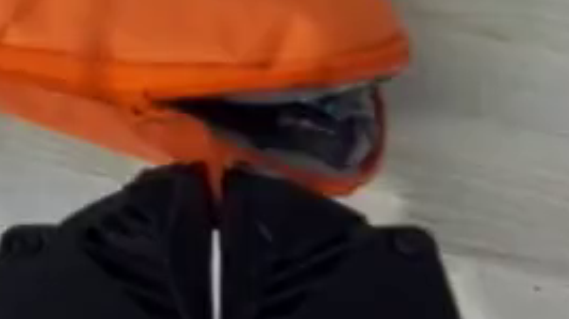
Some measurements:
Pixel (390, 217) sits 32.3 cm from the camera.
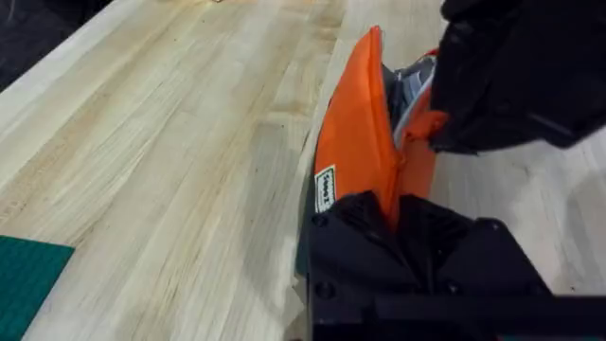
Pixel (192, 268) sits 25.0 cm from the camera.
